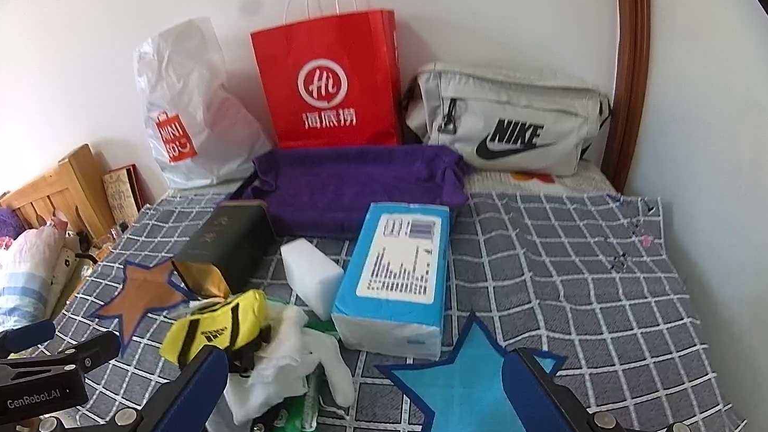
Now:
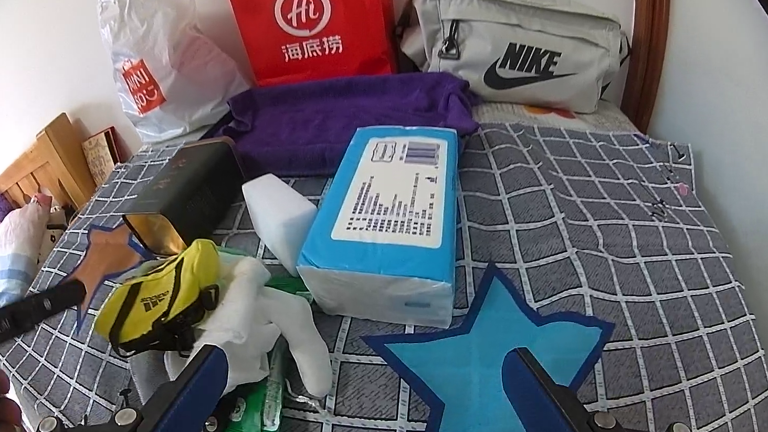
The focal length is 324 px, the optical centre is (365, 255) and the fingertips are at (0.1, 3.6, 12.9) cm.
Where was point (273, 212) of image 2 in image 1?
[310, 272]
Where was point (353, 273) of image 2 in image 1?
[372, 319]
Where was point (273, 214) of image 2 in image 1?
[311, 274]
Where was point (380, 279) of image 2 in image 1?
[390, 324]
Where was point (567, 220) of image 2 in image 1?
[534, 278]
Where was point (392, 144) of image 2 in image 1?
[399, 221]
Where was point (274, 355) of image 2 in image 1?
[311, 377]
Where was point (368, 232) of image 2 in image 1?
[382, 291]
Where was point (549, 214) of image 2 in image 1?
[520, 273]
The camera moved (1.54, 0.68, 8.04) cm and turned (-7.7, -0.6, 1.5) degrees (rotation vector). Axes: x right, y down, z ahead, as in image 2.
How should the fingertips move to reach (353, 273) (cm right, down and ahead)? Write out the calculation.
Match in image 1: (372, 319)
Lens distortion: small
Without the rotation = (372, 319) rotated by (7.7, 0.6, -1.5) degrees = (376, 274)
Parallax in x = 376 - 353 = 23 px
Pixels from centre = 376 - 365 = 11 px
Depth = (focal length · move right - pixels from centre · move ahead) / parallax = (324 · 1.54 - 11 · 8.04) / 23 = (498.96 - 88.44) / 23 = 410.52 / 23 = 17.8 cm
Right of the camera = (x - centre x) · depth / focal length = (353 - 365) · 17.8 / 324 = -0.7 cm
Down from the camera = (y - centre y) · depth / focal length = (273 - 255) · 17.8 / 324 = 1.0 cm
From the fingertips = (right, down, depth) - fingertips = (-0.7, 1.0, 17.8) - (0.1, 3.6, 12.9) = (-0.8, -2.6, 4.9) cm
Would the fingertips close on that exact spot? no
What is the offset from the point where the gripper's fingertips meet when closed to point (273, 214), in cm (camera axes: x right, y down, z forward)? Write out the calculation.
Match in image 1: (311, 274)
Lens distortion: small
Without the rotation = (311, 274) rotated by (7.7, 0.6, -1.5) degrees = (314, 232)
Parallax in x = 314 - 273 = 41 px
Pixels from centre = 314 - 365 = -51 px
Depth = (focal length · move right - pixels from centre · move ahead) / parallax = (324 · 1.54 - (-51) · 8.04) / 41 = (498.96 - (-410.04)) / 41 = 909 / 41 = 22.2 cm
Right of the camera ≈ -6.5 cm
Down from the camera ≈ -2.9 cm
From the fingertips = (right, down, depth) - fingertips = (-6.5, -2.9, 22.2) - (0.1, 3.6, 12.9) = (-6.6, -6.5, 9.3) cm
Would the fingertips close on that exact spot? no
